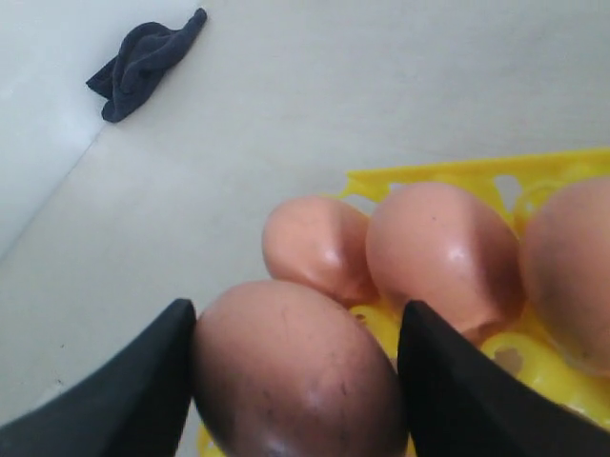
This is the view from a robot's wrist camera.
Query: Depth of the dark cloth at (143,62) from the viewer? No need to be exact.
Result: About 63 centimeters
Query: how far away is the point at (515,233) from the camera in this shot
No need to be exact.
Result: About 14 centimeters
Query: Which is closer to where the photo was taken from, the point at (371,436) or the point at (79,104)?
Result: The point at (371,436)
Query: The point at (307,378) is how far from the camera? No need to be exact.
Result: About 9 centimeters
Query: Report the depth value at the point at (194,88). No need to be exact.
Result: About 56 centimeters
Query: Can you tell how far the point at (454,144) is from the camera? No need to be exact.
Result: About 24 centimeters
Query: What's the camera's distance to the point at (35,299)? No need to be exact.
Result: About 50 centimeters
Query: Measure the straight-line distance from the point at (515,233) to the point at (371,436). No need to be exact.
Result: About 8 centimeters
